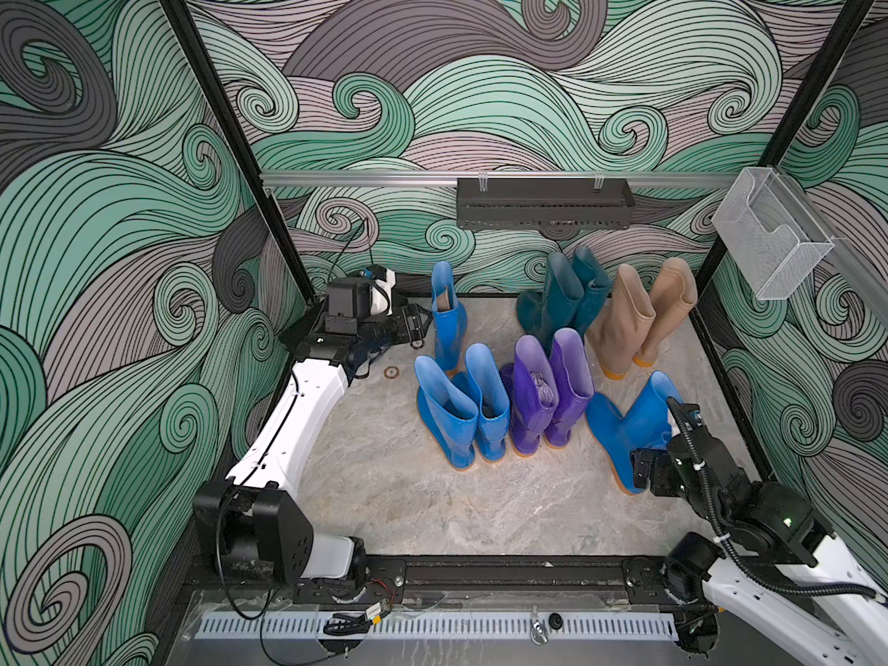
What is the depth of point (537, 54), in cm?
78.5
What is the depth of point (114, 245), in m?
0.61
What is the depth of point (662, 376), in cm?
72.5
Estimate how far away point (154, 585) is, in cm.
68.9
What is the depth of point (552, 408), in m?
0.69
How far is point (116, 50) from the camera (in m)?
0.62
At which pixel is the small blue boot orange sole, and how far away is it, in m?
(450, 317), 0.851 m
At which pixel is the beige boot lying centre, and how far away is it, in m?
(676, 288), 0.918 m
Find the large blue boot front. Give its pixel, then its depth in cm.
(493, 420), 67.8 cm
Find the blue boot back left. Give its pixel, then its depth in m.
(450, 420), 0.694 m
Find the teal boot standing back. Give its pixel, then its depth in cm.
(545, 312), 98.7 cm
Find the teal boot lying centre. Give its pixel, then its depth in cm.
(595, 288), 89.0 cm
